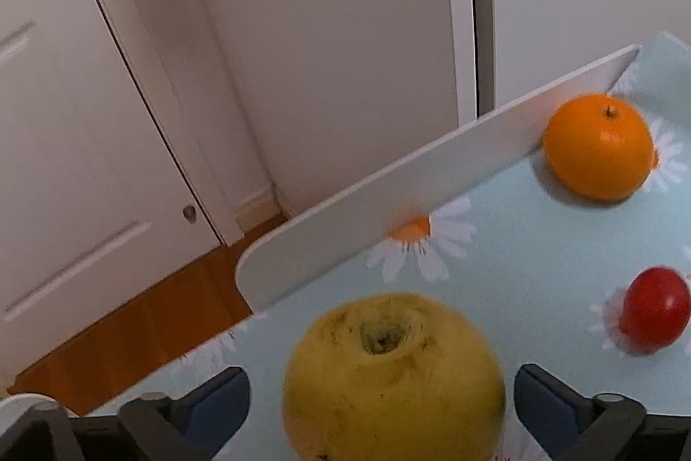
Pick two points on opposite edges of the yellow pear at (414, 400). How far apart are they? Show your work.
True span ≈ 6.5 cm
Edges: (282, 400), (505, 400)
Span in pixels = 505 - 282 = 223 px
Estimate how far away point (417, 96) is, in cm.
36.8
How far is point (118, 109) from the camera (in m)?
0.91
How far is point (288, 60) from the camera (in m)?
0.60
